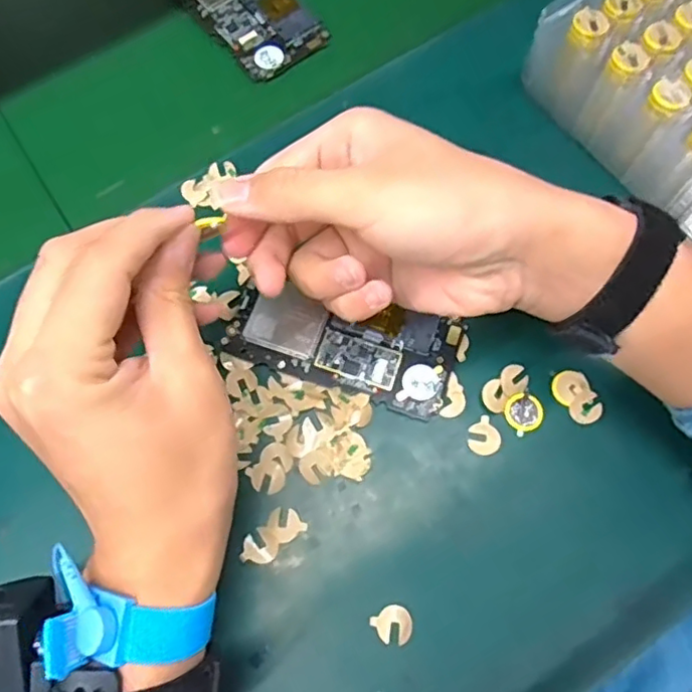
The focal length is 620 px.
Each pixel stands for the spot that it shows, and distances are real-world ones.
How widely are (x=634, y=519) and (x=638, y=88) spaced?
0.23 metres

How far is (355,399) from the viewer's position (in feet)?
1.10

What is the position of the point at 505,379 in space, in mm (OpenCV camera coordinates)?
(86, 18, 334)

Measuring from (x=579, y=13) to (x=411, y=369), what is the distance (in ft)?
0.74

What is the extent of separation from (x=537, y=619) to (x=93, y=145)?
39.4 cm

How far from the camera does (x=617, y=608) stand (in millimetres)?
305

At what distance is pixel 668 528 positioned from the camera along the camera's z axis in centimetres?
32.0

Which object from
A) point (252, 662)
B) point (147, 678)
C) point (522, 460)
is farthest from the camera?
point (522, 460)

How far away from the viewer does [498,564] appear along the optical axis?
31.3 centimetres

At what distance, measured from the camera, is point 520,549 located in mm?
316

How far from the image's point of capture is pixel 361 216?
0.24 meters

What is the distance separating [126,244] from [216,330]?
133 millimetres

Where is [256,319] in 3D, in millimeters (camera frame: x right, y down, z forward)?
(-50, -15, 348)

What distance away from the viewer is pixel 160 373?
23.0 cm

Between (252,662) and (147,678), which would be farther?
(252,662)

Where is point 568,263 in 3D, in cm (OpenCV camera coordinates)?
(9.0, -3.3, 24.9)

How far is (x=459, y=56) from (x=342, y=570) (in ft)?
1.09

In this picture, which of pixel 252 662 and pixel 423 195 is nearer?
pixel 423 195

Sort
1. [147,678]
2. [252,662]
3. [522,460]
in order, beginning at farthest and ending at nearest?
1. [522,460]
2. [252,662]
3. [147,678]

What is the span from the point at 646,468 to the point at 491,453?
0.271 ft

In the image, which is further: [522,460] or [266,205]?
[522,460]

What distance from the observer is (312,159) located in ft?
0.91

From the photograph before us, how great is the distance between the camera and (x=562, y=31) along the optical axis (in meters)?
0.35
